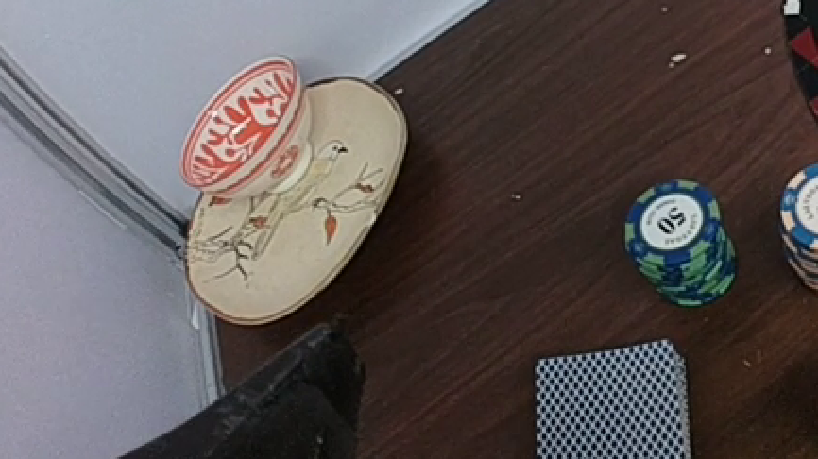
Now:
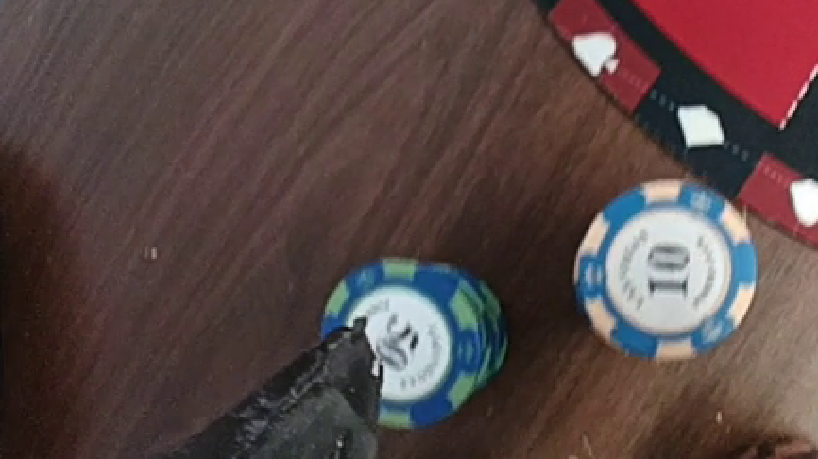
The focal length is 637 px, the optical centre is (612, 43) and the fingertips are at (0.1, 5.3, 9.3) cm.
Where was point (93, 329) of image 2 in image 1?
[452, 232]
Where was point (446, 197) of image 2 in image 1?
[723, 191]
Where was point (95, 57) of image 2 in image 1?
[509, 85]
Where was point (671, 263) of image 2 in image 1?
out of view
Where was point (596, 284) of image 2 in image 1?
[790, 203]
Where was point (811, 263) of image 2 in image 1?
out of view
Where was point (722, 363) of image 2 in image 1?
out of view
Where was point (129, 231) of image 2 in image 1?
[503, 182]
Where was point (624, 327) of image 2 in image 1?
[798, 227]
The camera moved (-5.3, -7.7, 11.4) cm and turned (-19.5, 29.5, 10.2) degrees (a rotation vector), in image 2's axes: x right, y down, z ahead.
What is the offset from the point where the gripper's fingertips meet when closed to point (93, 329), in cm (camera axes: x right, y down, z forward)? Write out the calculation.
In image 1: (452, 232)
Lens distortion: too large to triangulate
Depth: about 16.7 cm
Right of the camera: about -19.5 cm
Down from the camera: about 10.7 cm
From the fingertips = (right, down, depth) - fingertips = (-19.5, 10.7, 16.7) - (0.1, 5.3, 9.3) = (-19.6, 5.4, 7.4) cm
Between the fingers? no
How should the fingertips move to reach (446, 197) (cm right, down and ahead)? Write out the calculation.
In image 1: (723, 191)
Lens distortion: small
Corrected for the turn = (723, 191) rotated by (19.5, -29.5, -10.2) degrees = (390, -23)
Disparity in y = -23 - 197 = -220 px
Pixels from centre = -23 - 43 = -66 px
Depth = (focal length * move down - pixels from centre * move ahead) / disparity = (637 * (-7.7) - (-66) * 11.4) / (-220) = (-4904.9 - (-752.4)) / (-220) = -4152.5 / (-220) = 18.9 cm
Right of the camera: about -5.1 cm
Down from the camera: about 4.8 cm
From the fingertips = (right, down, depth) - fingertips = (-5.1, 4.8, 18.9) - (0.1, 5.3, 9.3) = (-5.2, -0.5, 9.6) cm
Between the fingers? no
